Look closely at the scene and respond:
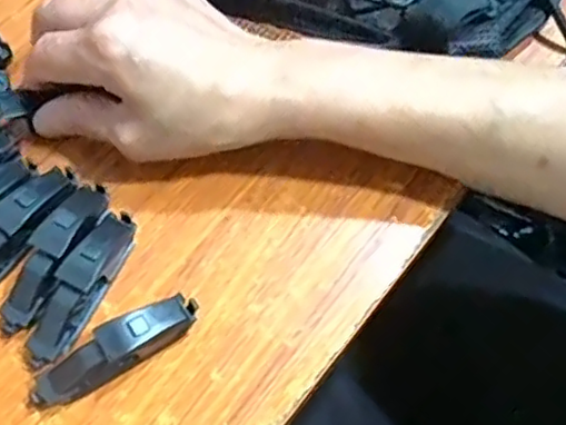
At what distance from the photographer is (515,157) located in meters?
0.333

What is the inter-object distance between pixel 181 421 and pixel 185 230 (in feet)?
0.303

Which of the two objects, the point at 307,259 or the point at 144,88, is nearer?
the point at 144,88

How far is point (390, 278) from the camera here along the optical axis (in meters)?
0.357

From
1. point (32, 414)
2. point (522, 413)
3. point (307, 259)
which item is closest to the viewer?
point (32, 414)

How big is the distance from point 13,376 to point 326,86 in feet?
0.640

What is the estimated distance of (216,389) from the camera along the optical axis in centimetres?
33.0

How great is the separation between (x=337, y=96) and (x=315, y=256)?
0.080m

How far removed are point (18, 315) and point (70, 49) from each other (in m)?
0.124

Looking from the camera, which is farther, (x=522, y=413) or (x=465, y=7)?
(x=522, y=413)

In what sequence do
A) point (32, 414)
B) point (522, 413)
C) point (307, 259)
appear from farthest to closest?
1. point (522, 413)
2. point (307, 259)
3. point (32, 414)

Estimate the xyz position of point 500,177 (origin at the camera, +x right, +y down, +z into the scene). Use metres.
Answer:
(0.103, -0.016, 0.347)

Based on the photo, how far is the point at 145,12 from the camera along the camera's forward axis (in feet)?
1.084

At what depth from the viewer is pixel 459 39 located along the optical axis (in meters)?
0.388

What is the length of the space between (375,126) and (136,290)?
0.137m

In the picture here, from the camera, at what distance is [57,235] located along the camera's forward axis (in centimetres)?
33.3

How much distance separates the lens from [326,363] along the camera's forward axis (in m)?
0.339

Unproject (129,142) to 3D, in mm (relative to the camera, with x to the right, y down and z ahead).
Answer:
(-72, -33, 341)

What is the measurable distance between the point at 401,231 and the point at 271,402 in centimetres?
10.5

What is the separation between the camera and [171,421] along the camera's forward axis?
0.324 metres

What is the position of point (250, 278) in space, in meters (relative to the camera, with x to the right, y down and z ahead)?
(-0.016, 0.032, 0.354)

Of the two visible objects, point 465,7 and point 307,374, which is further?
point 465,7

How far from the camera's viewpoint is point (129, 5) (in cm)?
32.9
